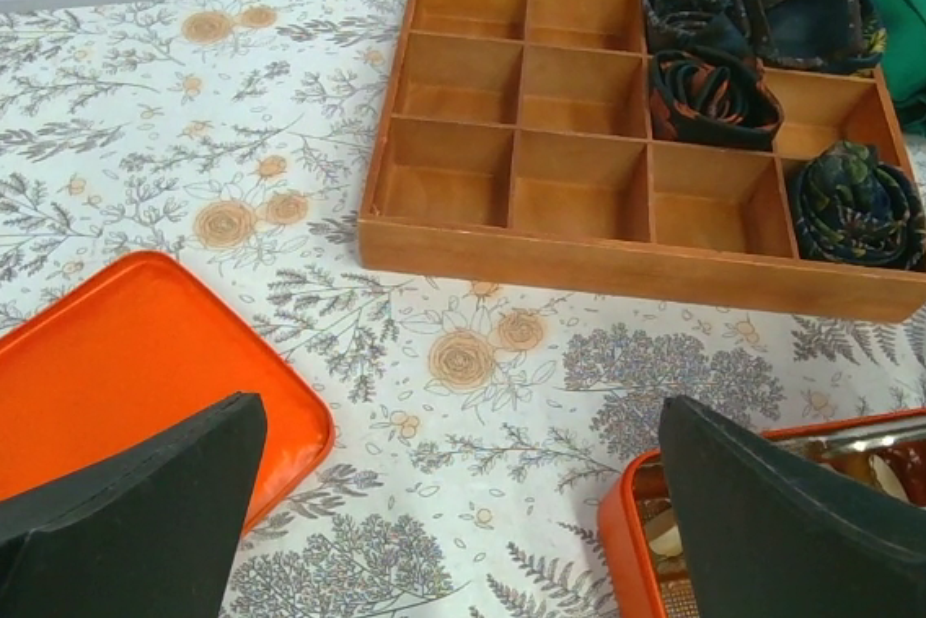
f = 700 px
Measured along the approach axis, the fingertips are short of the orange tray at (136, 351) by 16.3 cm.
The orange tray at (136, 351) lies to the gripper's left.
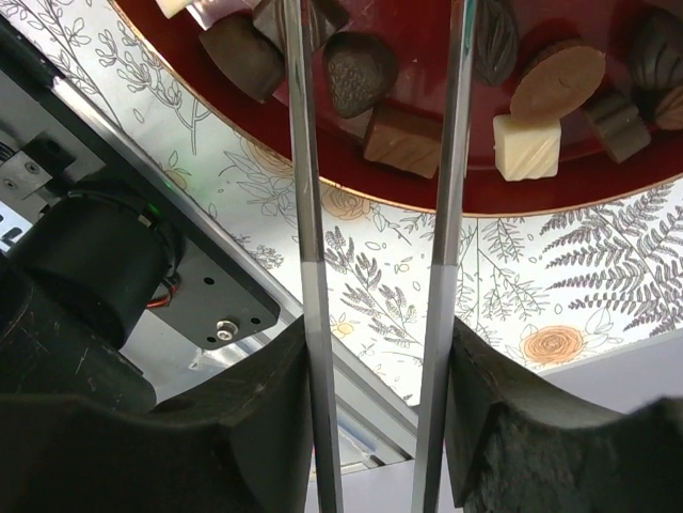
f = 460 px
Measured along the approach axis, the fingertips are short of the chocolate at (404, 134) by 8.3 cm.
The chocolate at (404, 134) lies to the gripper's right.
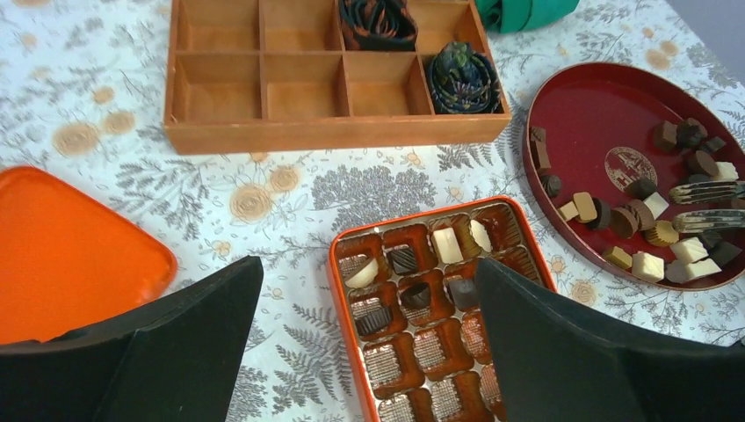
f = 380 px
Measured along the approach axis, the fingertips are short of the cream cube at (647, 264) by 13.3 cm.
The orange tray at (86, 268) lies to the gripper's left.
